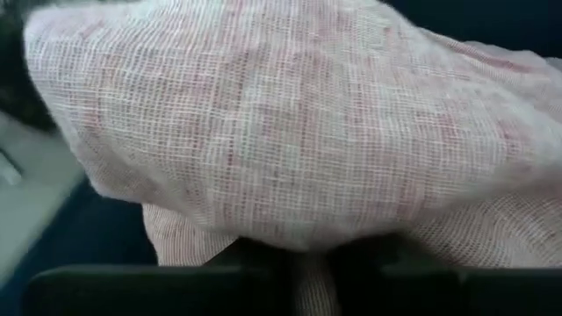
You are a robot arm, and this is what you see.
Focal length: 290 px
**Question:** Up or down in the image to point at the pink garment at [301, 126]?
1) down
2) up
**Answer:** 2

